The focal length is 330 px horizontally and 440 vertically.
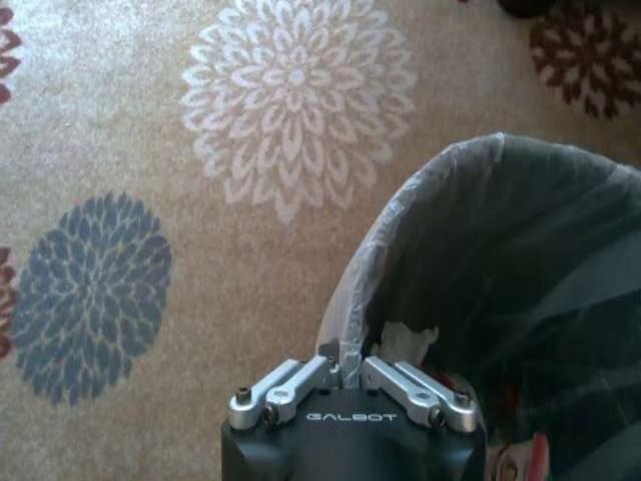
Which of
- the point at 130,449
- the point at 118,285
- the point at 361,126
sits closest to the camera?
the point at 130,449

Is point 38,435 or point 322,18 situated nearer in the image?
point 38,435

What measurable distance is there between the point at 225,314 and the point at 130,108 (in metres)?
0.356

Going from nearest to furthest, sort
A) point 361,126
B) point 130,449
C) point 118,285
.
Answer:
point 130,449
point 118,285
point 361,126

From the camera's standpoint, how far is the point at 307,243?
534 mm

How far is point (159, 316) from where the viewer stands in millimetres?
501

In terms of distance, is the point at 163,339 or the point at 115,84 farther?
the point at 115,84

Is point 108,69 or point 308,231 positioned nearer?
point 308,231

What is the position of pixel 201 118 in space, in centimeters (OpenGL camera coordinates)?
(-22.6, 17.0, -59.8)

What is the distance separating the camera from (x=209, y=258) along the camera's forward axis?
20.68 inches

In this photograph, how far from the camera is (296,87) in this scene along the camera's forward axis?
61.6 cm

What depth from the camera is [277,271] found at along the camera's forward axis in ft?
1.709

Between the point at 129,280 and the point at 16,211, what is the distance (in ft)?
0.747

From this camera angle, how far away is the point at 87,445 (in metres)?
0.449

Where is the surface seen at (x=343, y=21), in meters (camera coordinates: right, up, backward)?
(0.038, 0.340, -0.667)

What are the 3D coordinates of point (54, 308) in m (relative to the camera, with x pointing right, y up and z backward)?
(-0.421, -0.077, -0.503)

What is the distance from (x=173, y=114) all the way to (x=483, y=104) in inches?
22.69

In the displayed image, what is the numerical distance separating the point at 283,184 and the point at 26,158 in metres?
0.462

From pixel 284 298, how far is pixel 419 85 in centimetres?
39.3

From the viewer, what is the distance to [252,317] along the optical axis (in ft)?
1.644

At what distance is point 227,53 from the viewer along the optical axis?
64.0 centimetres

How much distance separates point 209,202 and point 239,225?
0.207 feet

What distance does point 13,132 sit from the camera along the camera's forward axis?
590 millimetres
